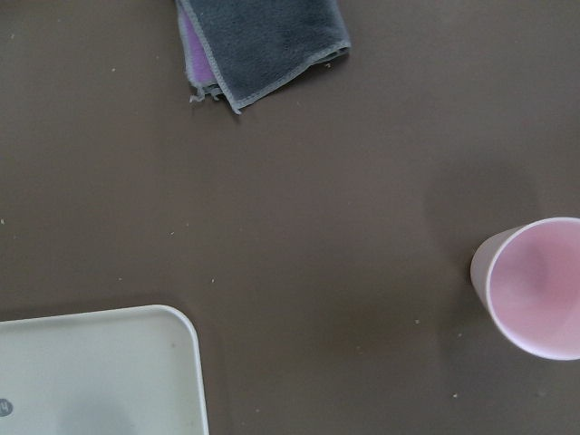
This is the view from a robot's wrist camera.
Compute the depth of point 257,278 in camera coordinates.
approx. 33.9 cm
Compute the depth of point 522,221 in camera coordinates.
approx. 30.4 cm
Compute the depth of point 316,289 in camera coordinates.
approx. 33.0 cm
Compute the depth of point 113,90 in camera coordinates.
approx. 36.3 cm
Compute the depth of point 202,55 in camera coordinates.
approx. 34.0 cm
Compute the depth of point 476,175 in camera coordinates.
approx. 31.0 cm
